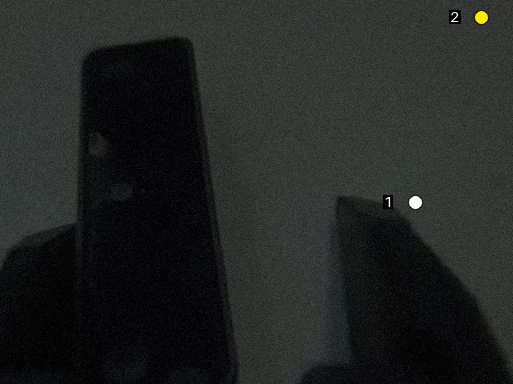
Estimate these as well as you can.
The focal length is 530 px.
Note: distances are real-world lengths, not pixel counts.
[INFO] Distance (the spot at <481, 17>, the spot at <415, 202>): 71 mm.
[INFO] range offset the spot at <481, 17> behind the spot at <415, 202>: 38 mm.
